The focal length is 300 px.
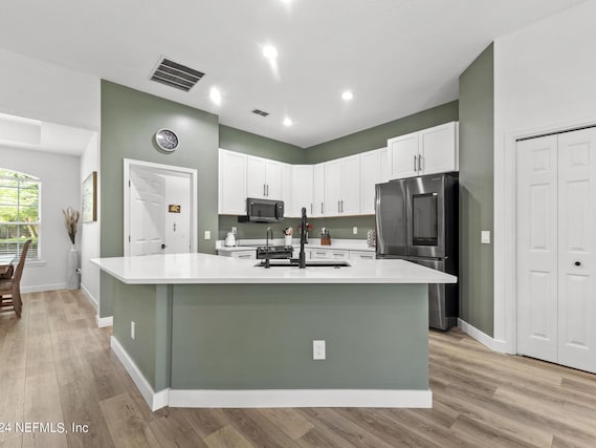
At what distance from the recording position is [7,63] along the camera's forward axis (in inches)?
123

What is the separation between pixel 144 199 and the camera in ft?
13.2

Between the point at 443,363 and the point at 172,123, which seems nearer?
the point at 443,363

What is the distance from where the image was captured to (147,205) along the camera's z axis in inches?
160

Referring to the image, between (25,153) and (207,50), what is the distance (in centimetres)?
504

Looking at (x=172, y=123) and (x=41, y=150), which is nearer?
(x=172, y=123)

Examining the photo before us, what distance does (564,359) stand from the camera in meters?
2.45

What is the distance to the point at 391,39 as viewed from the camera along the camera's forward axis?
2790mm

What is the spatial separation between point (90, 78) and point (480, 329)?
5183 mm

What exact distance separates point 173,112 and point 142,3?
1875 mm

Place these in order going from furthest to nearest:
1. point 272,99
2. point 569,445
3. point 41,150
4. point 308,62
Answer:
point 41,150, point 272,99, point 308,62, point 569,445

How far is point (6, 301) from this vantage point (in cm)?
494

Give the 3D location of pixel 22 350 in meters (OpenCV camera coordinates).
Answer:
(-2.60, 1.20, 2.92)

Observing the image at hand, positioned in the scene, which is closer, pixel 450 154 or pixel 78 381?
pixel 78 381

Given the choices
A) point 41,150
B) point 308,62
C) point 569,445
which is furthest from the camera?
point 41,150

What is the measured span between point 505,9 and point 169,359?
12.2 ft

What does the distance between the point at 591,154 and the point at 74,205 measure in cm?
802

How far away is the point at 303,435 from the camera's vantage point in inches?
64.8

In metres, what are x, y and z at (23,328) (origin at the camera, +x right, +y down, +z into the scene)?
(-3.19, 1.22, 3.59)

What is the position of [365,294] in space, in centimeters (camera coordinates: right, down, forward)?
(44, 45, 191)

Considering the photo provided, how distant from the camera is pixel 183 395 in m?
1.95

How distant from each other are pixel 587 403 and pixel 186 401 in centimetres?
263

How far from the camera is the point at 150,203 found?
13.4ft
